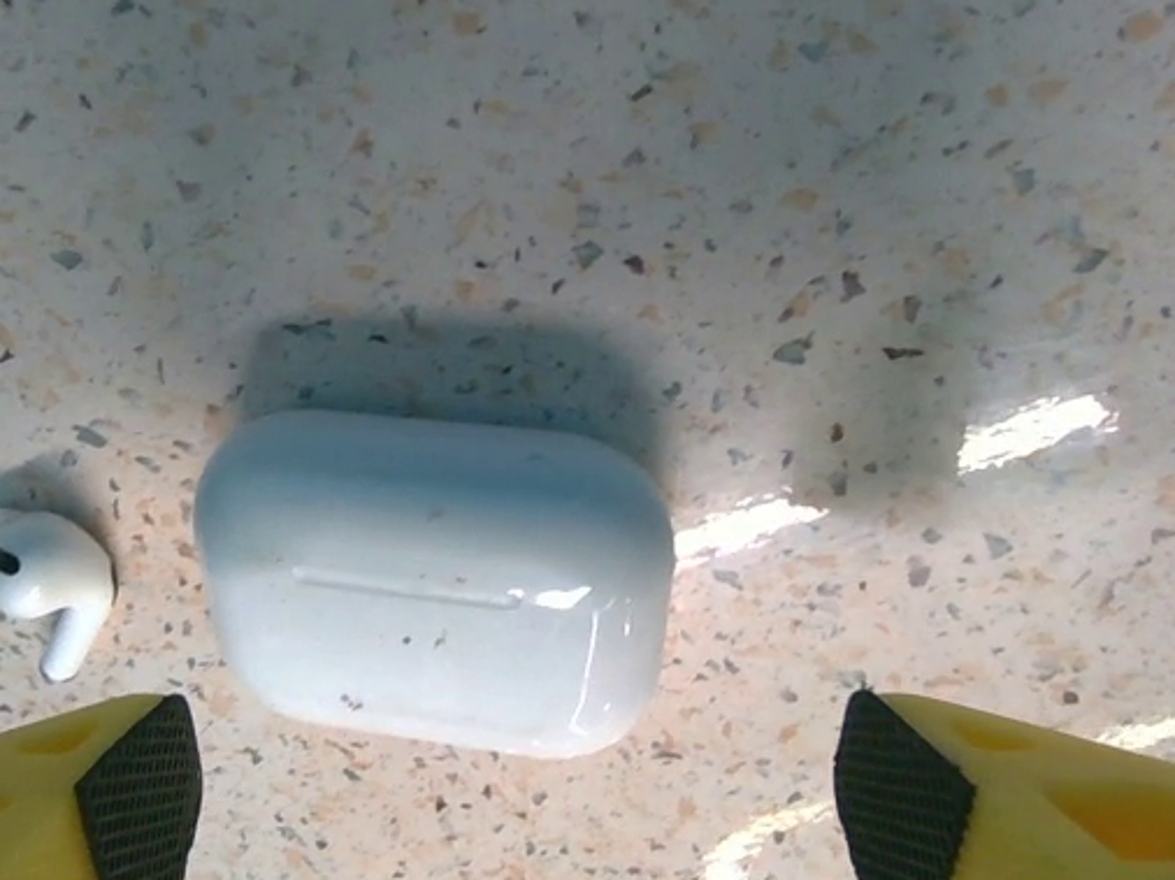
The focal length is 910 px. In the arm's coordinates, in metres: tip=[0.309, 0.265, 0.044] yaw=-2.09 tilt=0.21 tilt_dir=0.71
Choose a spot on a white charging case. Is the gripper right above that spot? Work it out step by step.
White charging case: at (435, 581)
Going straight down, the gripper lands at: (541, 655)
Gap right in the picture ~ -0.012 m
Gap up in the picture ~ 0.009 m
Picture right, in the arm's axes = (cos(yaw), sin(yaw)) = (cos(-2.09), sin(-2.09)) = (-0.496, -0.868)
Picture up, in the arm's axes = (-sin(yaw), cos(yaw)) = (0.868, -0.496)
Move = gap right * picture right + gap up * picture up = -0.012 * (-0.496, -0.868) + 0.009 * (0.868, -0.496) = (0.014, 0.006) m
Target = tip + move = (0.309, 0.265) + (0.014, 0.006) = (0.323, 0.271) m
Distance to move = sqrt(0.014**2 + 0.006**2) = 0.015 m
Lined up (within 0.02 m)? 0.015 < 0.02, so yes
